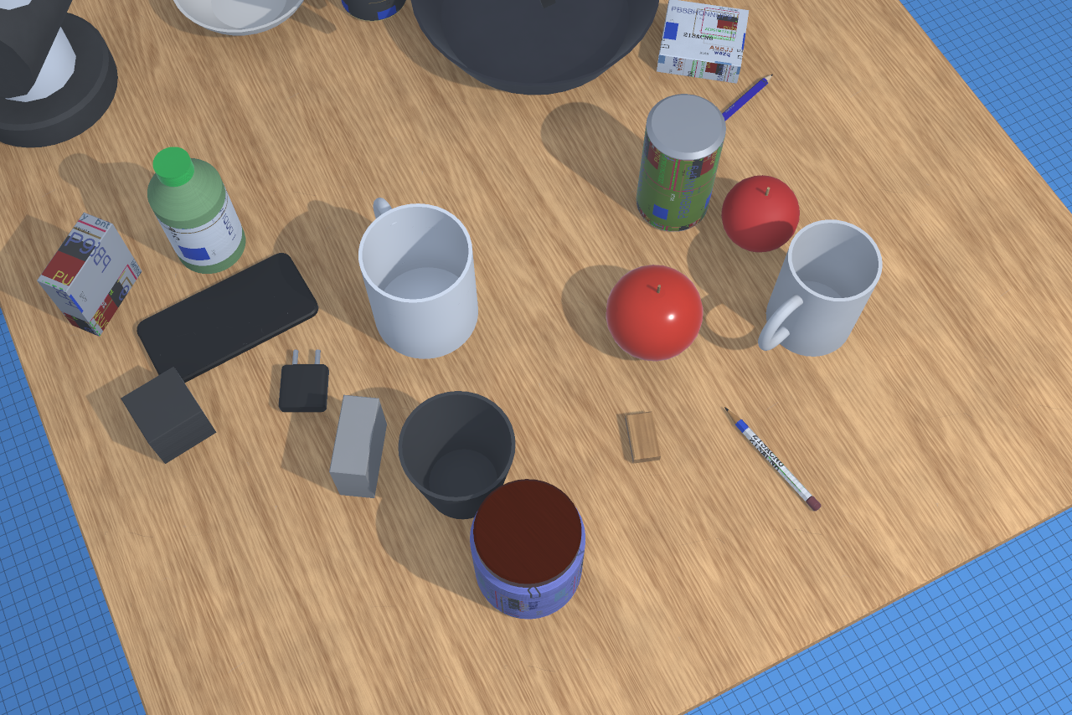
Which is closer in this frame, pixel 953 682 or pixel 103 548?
pixel 103 548

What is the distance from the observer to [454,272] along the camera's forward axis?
41.93 inches

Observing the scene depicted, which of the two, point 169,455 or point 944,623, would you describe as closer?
point 169,455

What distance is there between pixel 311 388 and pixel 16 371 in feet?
3.070

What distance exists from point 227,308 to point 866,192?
1.922ft

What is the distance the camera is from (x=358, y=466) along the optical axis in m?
0.936

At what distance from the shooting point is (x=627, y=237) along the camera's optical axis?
1.089m

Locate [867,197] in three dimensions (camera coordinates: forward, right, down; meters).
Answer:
(1.106, 0.304, -0.147)

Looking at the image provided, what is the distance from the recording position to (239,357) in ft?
3.410

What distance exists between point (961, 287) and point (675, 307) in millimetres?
278

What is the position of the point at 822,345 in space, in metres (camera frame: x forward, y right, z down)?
(1.019, 0.242, -0.010)

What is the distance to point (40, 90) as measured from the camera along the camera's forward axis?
1.102 m

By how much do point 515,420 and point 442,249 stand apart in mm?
161

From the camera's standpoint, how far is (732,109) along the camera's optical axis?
113.9cm

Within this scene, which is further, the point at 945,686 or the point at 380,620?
the point at 945,686

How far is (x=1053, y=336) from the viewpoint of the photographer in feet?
3.432

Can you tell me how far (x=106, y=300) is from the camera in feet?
3.401
